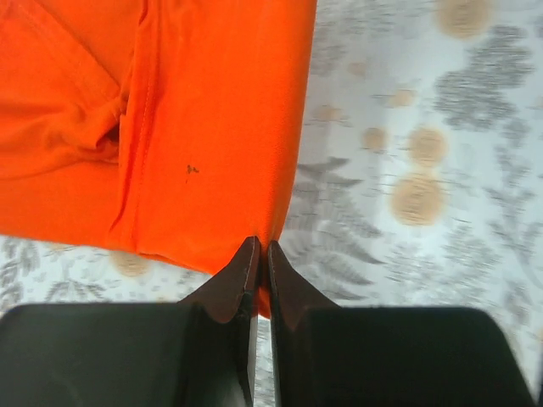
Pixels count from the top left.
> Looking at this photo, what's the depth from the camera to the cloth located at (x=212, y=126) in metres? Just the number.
0.256
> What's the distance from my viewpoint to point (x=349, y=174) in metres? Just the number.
0.262
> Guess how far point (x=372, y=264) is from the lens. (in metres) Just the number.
0.262
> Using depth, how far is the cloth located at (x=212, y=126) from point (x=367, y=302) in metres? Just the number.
0.184
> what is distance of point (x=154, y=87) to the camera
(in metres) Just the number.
0.265
